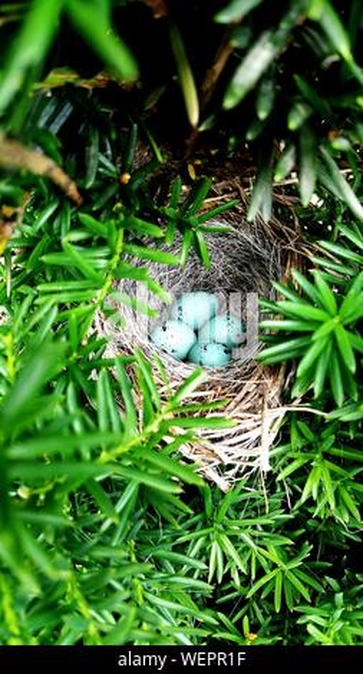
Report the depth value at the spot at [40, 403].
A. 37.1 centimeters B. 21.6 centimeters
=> B
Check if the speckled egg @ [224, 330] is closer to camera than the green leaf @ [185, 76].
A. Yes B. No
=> B
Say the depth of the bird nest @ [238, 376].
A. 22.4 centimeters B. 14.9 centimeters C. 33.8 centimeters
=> C
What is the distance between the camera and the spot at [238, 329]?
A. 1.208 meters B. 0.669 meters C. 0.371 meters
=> C
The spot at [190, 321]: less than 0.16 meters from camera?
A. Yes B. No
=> B
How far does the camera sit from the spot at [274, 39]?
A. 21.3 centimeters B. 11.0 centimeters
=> A
